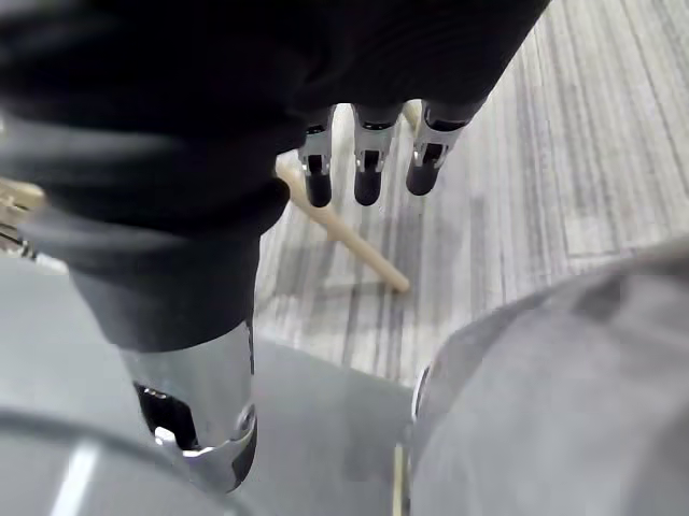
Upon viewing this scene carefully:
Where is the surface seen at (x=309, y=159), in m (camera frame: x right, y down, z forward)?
(-0.013, -0.055, 0.162)

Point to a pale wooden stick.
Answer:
[345,242]

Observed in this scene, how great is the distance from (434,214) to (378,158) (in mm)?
644

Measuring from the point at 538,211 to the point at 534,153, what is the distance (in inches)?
5.64

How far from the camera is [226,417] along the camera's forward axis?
0.07 meters

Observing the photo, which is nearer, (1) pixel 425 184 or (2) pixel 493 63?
(2) pixel 493 63

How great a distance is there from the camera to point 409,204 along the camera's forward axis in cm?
80.9

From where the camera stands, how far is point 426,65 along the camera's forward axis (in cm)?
7.2

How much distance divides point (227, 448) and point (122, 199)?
60 millimetres

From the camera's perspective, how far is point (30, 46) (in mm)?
39

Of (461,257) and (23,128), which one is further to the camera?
(461,257)

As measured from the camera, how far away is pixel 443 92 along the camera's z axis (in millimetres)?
83

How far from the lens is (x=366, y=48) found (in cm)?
6.2

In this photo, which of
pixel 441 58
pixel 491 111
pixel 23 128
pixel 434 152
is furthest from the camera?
pixel 491 111

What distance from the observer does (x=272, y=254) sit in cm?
95.5

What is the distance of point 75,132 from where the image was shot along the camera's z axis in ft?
0.14

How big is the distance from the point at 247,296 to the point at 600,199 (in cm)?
73.6

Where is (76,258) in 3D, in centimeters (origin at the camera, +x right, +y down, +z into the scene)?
(-4.2, -0.2, 5.2)
